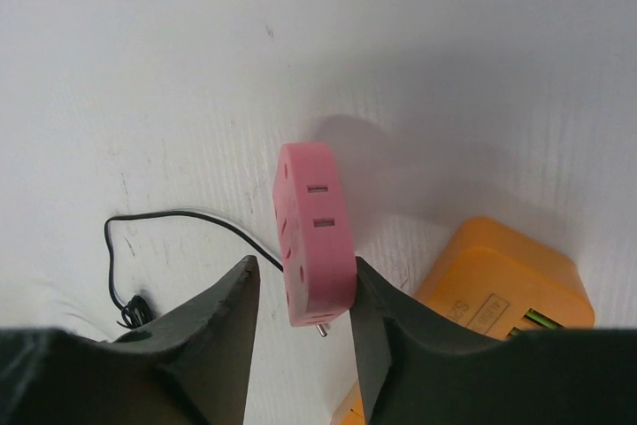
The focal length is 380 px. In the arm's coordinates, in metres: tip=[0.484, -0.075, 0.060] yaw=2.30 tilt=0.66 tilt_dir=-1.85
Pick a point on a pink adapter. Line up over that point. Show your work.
Pink adapter: pixel (311, 230)
Where the gripper would land: (301, 257)
Error right in the image: about 0.010 m
Error up in the image: about 0.019 m
Image right, in the arm's axes = (cos(yaw), sin(yaw)) = (cos(2.30), sin(2.30)) = (-0.666, 0.746)
Image up, in the arm's axes = (-sin(yaw), cos(yaw)) = (-0.746, -0.666)
Move = error right * image right + error up * image up = 0.010 * (-0.666, 0.746) + 0.019 * (-0.746, -0.666) = (-0.021, -0.005) m
Goal = tip + move = (0.484, -0.075) + (-0.021, -0.005) = (0.463, -0.080) m
Length of the move = sqrt((-0.021)^2 + (-0.005)^2) = 0.022 m
Already lined up (within 0.02 m)? 0.022 >= 0.02, so no
